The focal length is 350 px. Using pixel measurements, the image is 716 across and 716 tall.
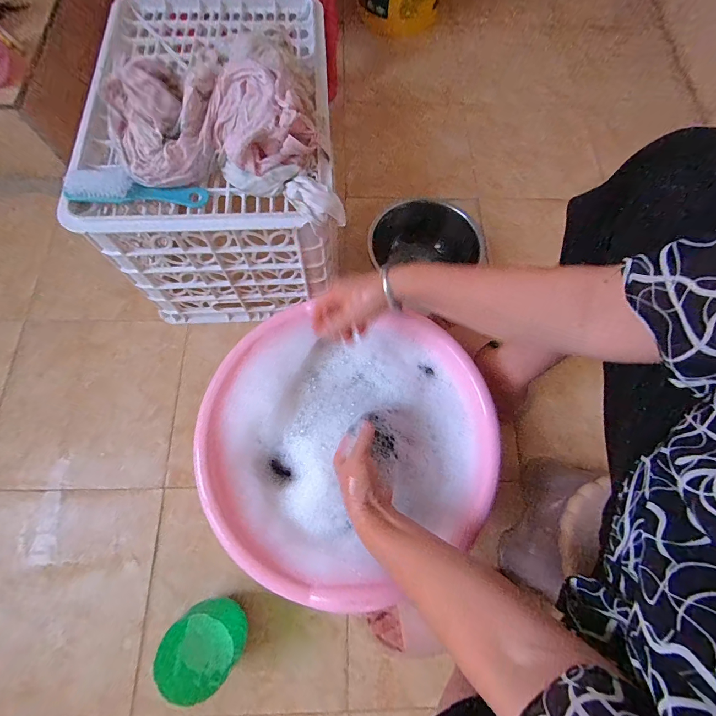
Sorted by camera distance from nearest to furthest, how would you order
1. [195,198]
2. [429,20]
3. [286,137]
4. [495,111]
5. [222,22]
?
1. [286,137]
2. [195,198]
3. [222,22]
4. [495,111]
5. [429,20]

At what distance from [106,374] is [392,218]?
2.020 ft

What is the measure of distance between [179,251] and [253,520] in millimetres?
371

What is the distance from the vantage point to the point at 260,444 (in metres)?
0.481

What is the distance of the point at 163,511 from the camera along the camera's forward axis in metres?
0.557

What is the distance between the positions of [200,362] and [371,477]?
1.388 feet

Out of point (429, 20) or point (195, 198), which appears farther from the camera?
point (429, 20)

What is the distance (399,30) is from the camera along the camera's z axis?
1.023 metres

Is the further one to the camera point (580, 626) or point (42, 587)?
point (42, 587)

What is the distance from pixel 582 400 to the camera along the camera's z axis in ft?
2.052

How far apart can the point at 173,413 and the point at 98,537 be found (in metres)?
0.210

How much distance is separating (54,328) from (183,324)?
9.57 inches

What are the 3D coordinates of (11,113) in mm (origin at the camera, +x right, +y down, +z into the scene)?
(-634, -448, 633)

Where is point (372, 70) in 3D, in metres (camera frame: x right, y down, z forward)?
(0.044, -0.867, 1.043)

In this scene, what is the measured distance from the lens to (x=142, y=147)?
0.406 metres

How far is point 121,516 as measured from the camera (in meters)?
0.549

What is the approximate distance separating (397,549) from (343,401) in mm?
213

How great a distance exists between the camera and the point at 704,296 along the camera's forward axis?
0.212 metres

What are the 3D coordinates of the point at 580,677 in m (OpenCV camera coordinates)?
(0.134, 0.192, 0.208)

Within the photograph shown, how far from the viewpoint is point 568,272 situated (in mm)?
303

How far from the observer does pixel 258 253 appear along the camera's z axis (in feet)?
1.646

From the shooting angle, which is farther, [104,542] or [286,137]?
[104,542]

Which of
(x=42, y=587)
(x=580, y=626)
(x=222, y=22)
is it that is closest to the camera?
(x=580, y=626)
